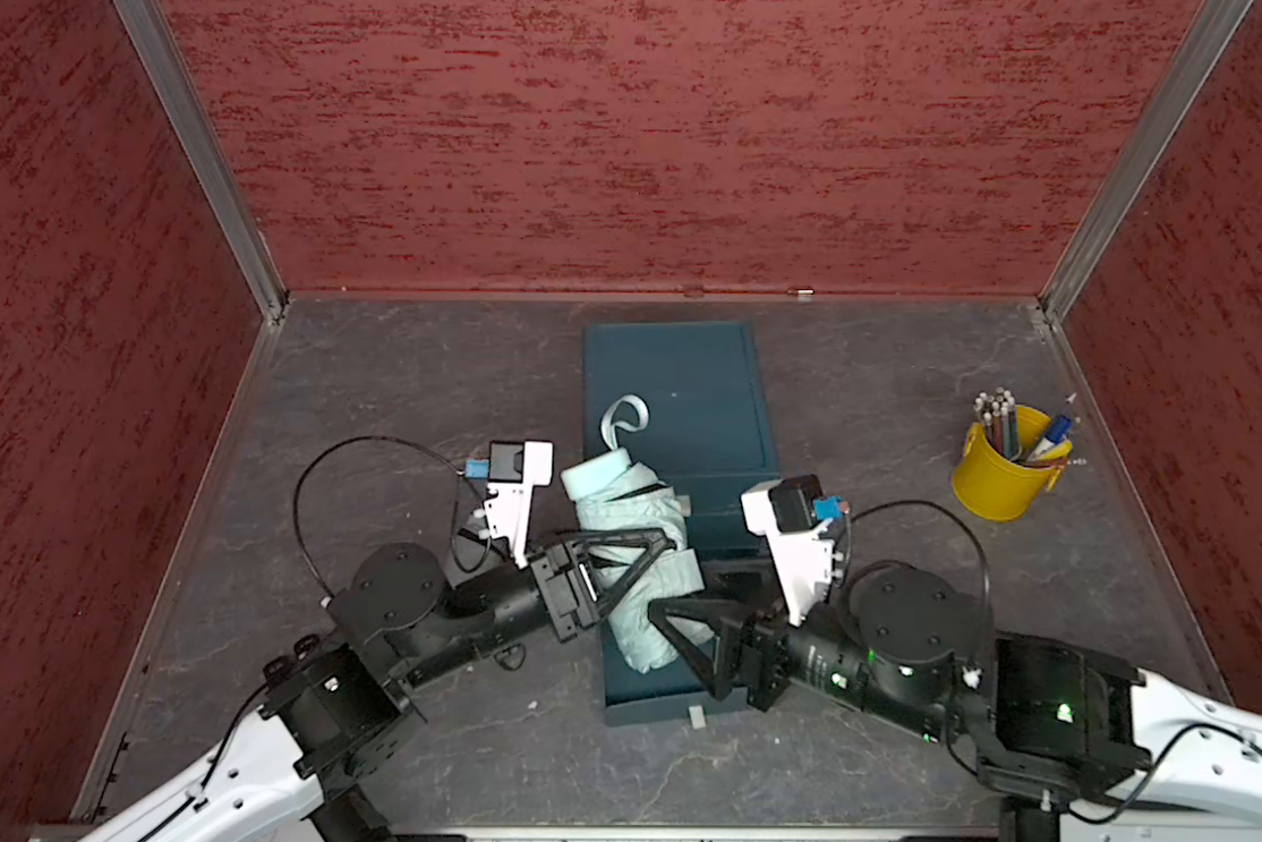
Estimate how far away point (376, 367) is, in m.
1.149
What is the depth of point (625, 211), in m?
1.150
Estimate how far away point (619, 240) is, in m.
1.186
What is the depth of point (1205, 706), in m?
0.465
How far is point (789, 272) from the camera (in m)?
1.233
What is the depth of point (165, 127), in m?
0.998
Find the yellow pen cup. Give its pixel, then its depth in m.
(1031, 424), 0.977 m
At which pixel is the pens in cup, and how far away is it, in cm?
(998, 408), 89.4 cm
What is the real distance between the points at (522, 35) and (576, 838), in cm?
85.4
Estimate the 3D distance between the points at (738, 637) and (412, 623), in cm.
20.4
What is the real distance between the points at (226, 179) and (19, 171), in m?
0.338
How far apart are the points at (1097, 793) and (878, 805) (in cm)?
37.4
